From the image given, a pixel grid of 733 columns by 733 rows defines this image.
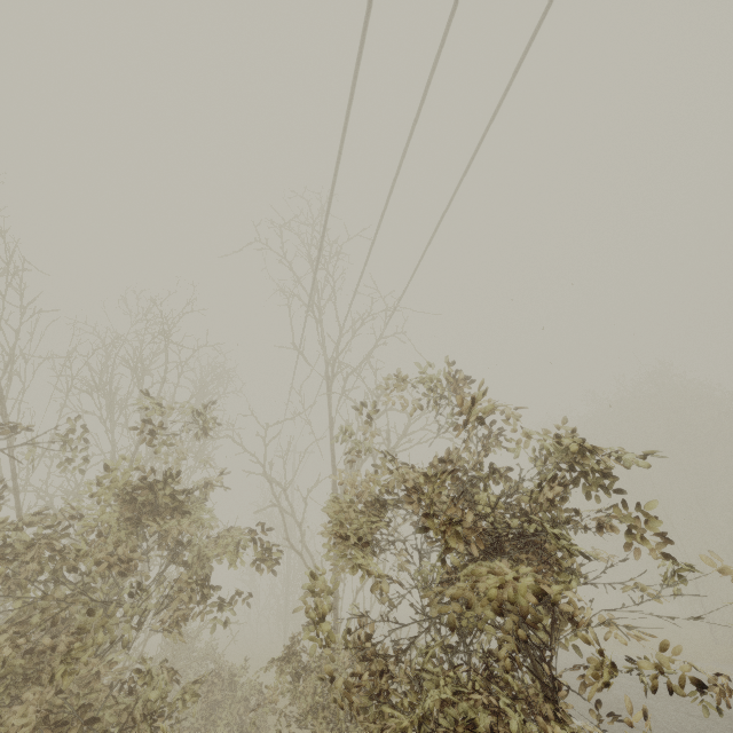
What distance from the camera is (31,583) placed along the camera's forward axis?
3910 millimetres

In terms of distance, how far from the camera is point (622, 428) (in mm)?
30766

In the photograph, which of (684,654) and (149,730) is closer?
(149,730)

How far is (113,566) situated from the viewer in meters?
4.02

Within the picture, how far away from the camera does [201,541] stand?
5.12m

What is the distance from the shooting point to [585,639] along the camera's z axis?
194 centimetres

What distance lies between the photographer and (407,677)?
335 cm

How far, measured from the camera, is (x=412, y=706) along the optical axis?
9.80 feet

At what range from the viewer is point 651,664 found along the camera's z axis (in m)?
1.88

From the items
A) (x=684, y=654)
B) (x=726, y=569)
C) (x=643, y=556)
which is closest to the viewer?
(x=726, y=569)

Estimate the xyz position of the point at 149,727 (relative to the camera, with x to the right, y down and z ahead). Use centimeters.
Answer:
(-212, 354, 359)

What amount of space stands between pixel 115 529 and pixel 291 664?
333 centimetres

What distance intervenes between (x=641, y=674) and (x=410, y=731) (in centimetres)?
179

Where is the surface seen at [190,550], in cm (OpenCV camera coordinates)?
(-236, 247, 493)

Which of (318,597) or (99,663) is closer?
(318,597)

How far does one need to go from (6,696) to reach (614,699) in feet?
45.7

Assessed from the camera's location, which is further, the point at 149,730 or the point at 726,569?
the point at 149,730

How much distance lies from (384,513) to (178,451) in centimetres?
321

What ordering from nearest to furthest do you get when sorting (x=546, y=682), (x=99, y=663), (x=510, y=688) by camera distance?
(x=546, y=682) → (x=510, y=688) → (x=99, y=663)

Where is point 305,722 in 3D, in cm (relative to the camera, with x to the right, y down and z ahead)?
(-85, 491, 506)

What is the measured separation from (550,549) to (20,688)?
5633 mm

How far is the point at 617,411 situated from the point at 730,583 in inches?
472

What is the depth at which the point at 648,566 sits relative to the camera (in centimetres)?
2641
